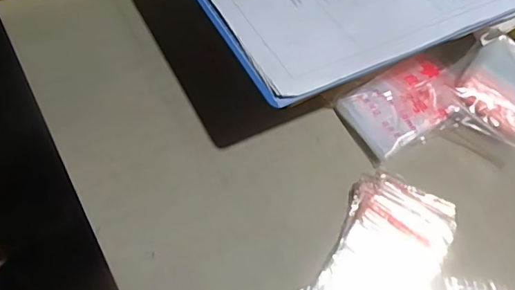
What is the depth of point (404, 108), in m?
0.40
